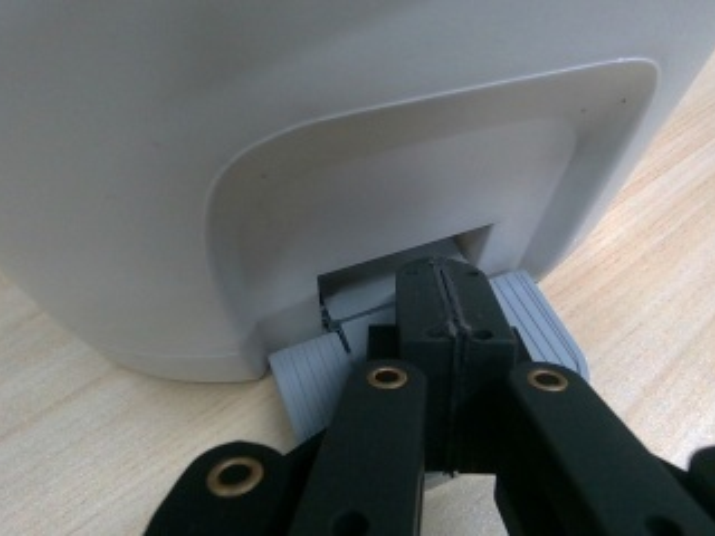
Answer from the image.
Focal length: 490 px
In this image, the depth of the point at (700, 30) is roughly 0.070 meters.
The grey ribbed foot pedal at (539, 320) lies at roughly 0.094 meters from the camera.
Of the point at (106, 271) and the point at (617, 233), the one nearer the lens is the point at (106, 271).
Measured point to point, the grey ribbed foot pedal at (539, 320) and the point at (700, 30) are 0.055 meters apart.
